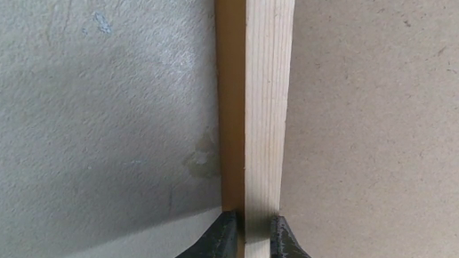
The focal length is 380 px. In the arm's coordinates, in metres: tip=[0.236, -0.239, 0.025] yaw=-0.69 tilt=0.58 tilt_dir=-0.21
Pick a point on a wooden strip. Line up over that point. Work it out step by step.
Wooden strip: pixel (264, 146)
Spot straight below the gripper: (254, 220)
Error right in the image ≈ 0.003 m
Error up in the image ≈ 0.036 m
Image right, in the arm's axes = (cos(yaw), sin(yaw)) = (cos(-0.69), sin(-0.69)) = (0.771, -0.637)
Image up, in the arm's axes = (-sin(yaw), cos(yaw)) = (0.637, 0.771)
Move = error right × image right + error up × image up = 0.003 × (0.771, -0.637) + 0.036 × (0.637, 0.771) = (0.025, 0.026) m
Target = tip + move = (0.236, -0.239) + (0.025, 0.026) = (0.261, -0.213) m
Distance to move = √(0.025² + 0.026²) = 0.036 m
Lined up already (within 0.02 m)? 0.036 ≥ 0.02, so no
